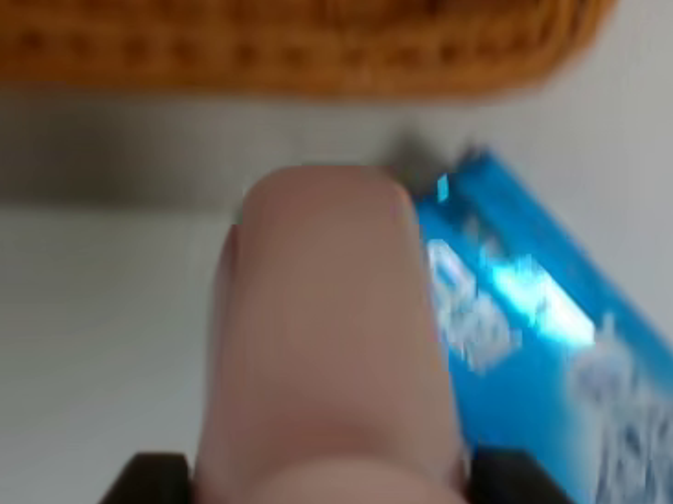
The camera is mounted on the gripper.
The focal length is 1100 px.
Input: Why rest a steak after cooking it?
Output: So it keeps more of its juices.
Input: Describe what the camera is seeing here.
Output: A blurry close-up of a pinkish object between dark gripper tips, with a shiny blue package to the right and a brown woven basket at the top, all on a pale surface.
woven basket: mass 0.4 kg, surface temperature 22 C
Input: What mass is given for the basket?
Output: 0.4 kg
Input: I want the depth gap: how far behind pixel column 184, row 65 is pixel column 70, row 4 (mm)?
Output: 84
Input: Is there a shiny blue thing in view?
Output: Yes, on the right.
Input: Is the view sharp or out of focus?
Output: The view is out of focus.
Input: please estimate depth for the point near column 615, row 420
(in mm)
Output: 277
